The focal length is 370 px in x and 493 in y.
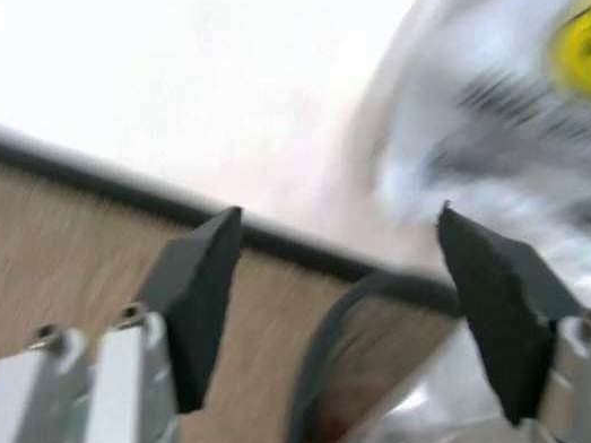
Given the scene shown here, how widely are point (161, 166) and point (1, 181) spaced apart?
20.4 cm

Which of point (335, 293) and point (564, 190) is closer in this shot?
point (564, 190)

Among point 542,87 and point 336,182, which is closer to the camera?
point 542,87

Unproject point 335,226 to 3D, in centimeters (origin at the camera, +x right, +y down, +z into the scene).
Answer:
(5.7, 0.6, 51.5)

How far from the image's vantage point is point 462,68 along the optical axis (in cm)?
30.0

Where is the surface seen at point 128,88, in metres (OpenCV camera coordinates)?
(-0.186, -0.111, 0.419)

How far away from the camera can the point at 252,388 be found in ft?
1.47

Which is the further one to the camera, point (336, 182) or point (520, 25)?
point (336, 182)

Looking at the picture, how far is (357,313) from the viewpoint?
54.7 cm

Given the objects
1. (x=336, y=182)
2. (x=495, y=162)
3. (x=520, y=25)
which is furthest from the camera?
(x=336, y=182)

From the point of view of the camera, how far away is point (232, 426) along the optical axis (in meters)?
0.42

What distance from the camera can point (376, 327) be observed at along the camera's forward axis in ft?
1.80

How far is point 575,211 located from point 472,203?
0.12 m

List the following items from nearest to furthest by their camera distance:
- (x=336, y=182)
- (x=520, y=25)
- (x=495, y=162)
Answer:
(x=520, y=25) → (x=495, y=162) → (x=336, y=182)

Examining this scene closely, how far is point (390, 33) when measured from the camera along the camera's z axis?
1.142 feet

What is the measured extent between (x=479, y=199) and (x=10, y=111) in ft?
1.82

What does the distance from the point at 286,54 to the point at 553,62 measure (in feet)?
0.79

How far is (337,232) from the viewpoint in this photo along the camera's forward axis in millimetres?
520

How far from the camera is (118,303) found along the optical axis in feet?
1.49

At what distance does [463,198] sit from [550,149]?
0.286ft

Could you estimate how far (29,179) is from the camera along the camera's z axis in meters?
0.50

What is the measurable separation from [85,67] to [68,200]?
0.511 ft

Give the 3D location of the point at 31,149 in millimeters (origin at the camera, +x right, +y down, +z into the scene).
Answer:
(-340, -69, 485)
